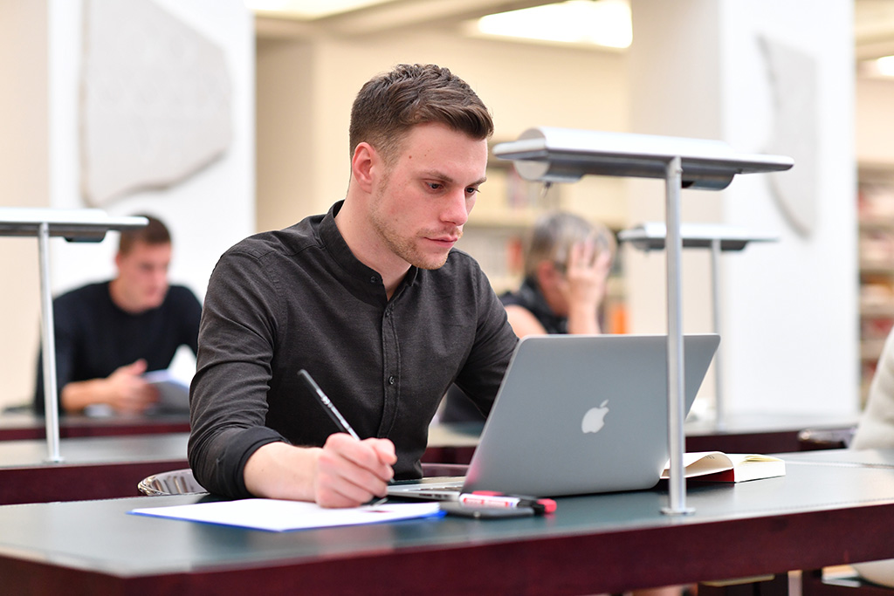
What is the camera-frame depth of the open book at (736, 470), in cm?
289.6
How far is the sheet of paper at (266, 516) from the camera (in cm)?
253.9
